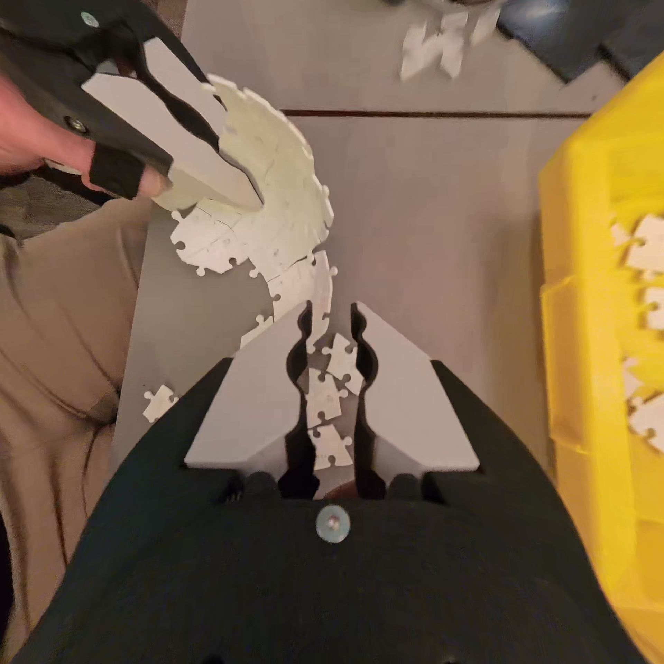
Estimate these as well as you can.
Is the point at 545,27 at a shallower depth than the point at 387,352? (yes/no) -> no
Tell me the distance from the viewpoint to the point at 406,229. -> 7.4 inches
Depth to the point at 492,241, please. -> 7.0 inches
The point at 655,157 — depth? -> 5.1 inches
